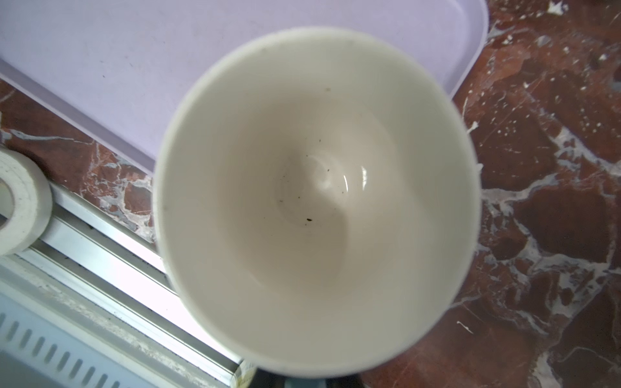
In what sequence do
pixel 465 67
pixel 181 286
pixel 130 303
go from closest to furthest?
pixel 181 286, pixel 465 67, pixel 130 303

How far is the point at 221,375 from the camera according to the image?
0.588ft

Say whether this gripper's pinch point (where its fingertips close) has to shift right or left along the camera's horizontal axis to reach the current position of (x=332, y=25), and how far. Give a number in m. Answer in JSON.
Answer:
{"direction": "right", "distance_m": 0.021}

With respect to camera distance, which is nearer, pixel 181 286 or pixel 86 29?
pixel 181 286

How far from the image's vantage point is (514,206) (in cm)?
17.6

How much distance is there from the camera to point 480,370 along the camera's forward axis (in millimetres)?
187

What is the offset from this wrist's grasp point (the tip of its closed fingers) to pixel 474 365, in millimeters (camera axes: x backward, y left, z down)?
(-92, -147, 85)

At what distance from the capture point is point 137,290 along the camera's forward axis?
0.173 metres

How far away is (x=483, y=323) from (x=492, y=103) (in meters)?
0.168

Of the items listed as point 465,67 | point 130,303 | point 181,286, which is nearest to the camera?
point 181,286

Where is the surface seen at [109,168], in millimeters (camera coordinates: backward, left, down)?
(-165, 146, -19)

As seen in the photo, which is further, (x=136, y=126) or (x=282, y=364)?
(x=136, y=126)

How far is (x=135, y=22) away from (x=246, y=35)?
7.8cm

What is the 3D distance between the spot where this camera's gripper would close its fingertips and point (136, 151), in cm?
15.8

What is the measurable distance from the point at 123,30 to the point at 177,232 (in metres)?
0.176

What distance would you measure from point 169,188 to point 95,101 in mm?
163

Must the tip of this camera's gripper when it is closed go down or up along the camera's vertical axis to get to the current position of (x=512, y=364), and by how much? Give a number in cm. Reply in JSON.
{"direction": "down", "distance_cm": 8.5}

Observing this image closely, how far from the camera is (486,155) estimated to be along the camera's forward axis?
0.563 ft

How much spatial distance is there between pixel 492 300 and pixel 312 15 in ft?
0.834

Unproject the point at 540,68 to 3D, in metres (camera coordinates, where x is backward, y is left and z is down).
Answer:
(-0.167, -0.182, -0.091)

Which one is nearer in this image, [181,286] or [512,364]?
[181,286]

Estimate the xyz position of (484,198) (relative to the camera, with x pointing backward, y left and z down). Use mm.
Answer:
(-175, -145, 2)

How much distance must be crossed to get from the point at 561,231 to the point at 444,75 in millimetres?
155

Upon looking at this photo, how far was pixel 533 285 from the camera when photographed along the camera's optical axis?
0.182 m

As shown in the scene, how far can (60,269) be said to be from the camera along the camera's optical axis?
0.170m

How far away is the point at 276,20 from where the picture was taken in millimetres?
156

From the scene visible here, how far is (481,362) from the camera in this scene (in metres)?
0.187
